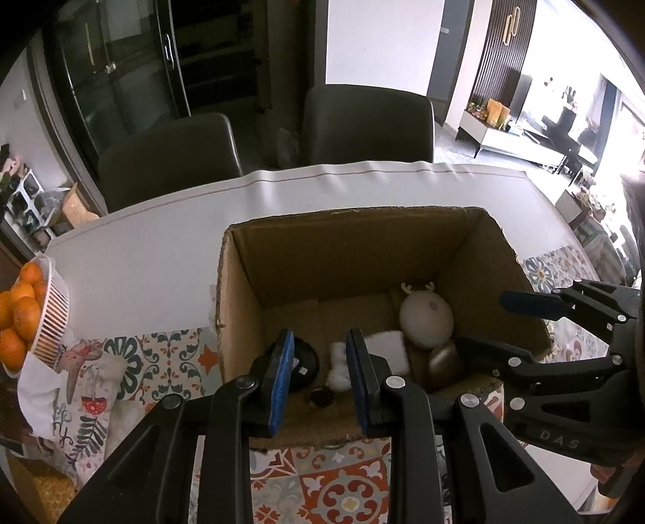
Report the depth value at point (272,135). Give it in centimeters. No need to be exact.

136

i need the depth for point (470,396)
Give it in centimeters. No need to be exact.

6

What's nearer the camera in this picture, point (464,291) or point (341,224)?

point (341,224)

Does point (136,213) appear deeper in the image than point (348,479)?

Yes.

Work out how far point (348,479) is from point (272,135). Give it in centimeters. No need to be exact.

162

How far is point (318,62) from where the picture was taken (centimeters)? No need to be exact.

84

Please compute the straight-line distance between point (136,213) and point (470,396). Give it in centimeters. No need to be exact.

57

